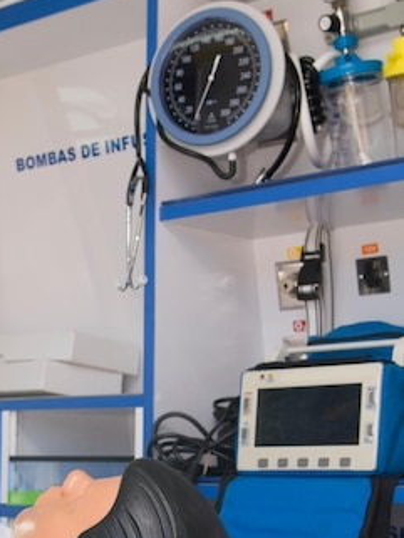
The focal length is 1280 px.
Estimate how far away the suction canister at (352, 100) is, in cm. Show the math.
Edge pixels: (348, 32), (362, 165)
True size ≈ 28.7 cm
Apparent size = sqrt((362 - 348)^2 + (165 - 32)^2) = 134 px
Depth = focal length * true size / apparent size = 1280 * 28.7 / 134 = 274.1 cm
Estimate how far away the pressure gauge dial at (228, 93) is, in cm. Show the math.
Edge pixels: (215, 2), (215, 159)
True size ≈ 33.2 cm
Apparent size = 159 - 2 = 157 px
Depth = focal length * true size / apparent size = 1280 * 33.2 / 157 = 270.7 cm
